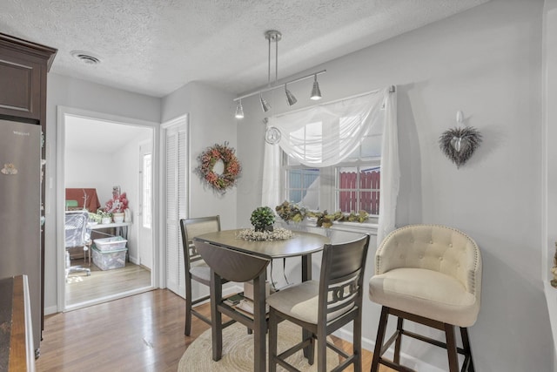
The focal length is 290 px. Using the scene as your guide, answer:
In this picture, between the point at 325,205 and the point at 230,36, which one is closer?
the point at 230,36

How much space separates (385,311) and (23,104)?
121 inches

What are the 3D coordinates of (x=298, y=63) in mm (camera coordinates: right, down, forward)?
(203, -1216, 2883)

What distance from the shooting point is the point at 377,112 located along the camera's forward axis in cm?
240

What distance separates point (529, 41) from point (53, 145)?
13.5 feet

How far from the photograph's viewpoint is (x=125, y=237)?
541 cm

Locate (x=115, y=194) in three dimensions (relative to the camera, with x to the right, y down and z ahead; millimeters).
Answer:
(-3143, 168, 5605)

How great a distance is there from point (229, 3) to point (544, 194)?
225 cm

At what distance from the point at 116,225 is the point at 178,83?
9.64 ft

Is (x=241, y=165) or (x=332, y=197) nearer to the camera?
(x=332, y=197)

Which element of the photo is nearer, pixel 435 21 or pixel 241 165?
pixel 435 21

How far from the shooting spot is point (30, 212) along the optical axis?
2201mm

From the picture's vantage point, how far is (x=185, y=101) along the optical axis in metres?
3.48

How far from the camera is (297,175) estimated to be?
3.25 meters

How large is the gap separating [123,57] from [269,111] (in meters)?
1.53

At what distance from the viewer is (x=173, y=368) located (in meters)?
2.17

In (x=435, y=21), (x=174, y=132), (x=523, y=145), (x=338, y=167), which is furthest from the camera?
(x=174, y=132)

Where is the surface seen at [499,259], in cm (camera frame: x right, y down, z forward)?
(140, 46, 185)

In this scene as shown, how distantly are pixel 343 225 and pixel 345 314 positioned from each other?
3.32ft

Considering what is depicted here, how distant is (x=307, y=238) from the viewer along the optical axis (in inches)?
94.6

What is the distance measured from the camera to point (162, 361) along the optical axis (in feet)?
7.45

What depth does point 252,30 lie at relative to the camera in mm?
2285

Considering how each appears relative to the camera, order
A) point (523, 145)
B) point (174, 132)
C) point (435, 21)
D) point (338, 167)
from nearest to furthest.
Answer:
point (523, 145) → point (435, 21) → point (338, 167) → point (174, 132)
